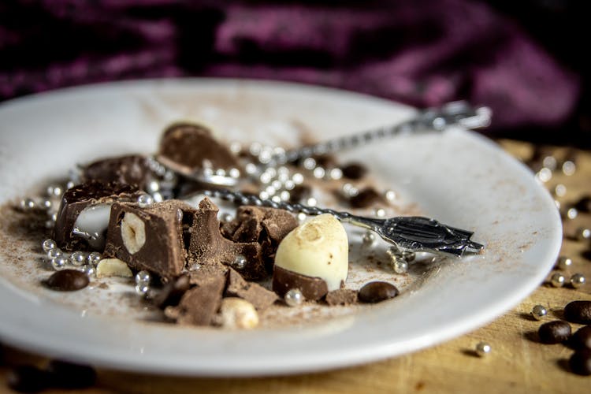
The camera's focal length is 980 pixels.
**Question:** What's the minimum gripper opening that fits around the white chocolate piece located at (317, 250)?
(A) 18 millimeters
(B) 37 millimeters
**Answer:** A

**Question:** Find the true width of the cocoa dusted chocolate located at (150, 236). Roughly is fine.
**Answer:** 21 millimeters

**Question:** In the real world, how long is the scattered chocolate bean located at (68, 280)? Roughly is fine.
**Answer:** 11 millimeters

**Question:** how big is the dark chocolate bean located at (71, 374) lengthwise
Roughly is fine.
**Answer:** 12 millimeters

